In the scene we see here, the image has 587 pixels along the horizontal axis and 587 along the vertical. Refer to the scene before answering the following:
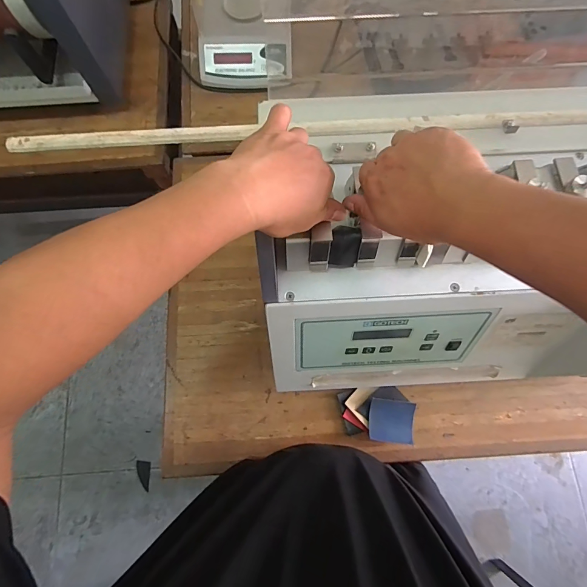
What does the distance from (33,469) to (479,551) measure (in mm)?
1551

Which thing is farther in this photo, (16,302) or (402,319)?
(402,319)

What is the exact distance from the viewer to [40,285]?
185 millimetres

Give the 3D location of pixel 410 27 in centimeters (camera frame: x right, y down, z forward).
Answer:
(24.0, -54.3, 71.9)

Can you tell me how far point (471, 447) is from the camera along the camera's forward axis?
0.570m

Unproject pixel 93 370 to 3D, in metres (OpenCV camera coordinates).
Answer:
(-0.754, 0.288, 1.322)

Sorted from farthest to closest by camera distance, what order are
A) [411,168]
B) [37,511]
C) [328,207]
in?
[37,511]
[328,207]
[411,168]

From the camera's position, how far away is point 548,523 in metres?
1.205

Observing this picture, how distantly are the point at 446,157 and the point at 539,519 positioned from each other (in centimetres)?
149.1

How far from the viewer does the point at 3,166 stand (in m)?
0.675

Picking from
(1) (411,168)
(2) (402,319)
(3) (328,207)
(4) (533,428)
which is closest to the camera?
(1) (411,168)

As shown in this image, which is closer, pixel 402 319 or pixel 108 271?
pixel 108 271

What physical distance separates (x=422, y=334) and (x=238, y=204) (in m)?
0.296

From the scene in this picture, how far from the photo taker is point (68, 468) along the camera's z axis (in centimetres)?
122.4

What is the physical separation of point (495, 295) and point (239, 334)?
397 millimetres

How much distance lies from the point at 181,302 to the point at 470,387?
1.690 feet

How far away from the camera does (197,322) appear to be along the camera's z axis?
2.010 feet

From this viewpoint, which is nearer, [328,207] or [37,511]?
[328,207]

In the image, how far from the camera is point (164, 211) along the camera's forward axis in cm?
20.8

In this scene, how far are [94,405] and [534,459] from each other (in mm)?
1586

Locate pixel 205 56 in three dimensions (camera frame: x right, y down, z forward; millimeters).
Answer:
(-177, -475, 705)

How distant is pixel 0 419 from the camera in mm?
193

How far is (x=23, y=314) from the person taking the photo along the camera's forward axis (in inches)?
7.01
